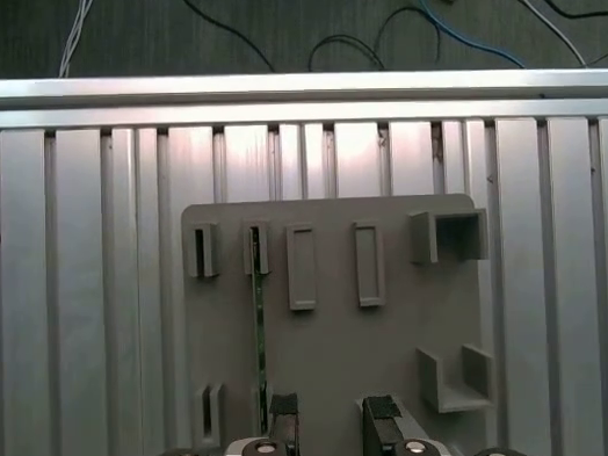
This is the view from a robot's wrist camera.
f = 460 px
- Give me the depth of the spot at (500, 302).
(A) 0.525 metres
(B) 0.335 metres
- B
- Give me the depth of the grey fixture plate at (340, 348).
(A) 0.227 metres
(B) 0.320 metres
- B
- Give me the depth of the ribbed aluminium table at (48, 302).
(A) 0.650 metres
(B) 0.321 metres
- B
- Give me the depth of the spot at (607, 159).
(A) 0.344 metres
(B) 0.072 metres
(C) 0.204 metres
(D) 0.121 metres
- A
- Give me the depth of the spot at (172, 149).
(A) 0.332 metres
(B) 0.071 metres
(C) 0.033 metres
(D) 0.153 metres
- A
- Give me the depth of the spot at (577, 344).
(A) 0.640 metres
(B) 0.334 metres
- B
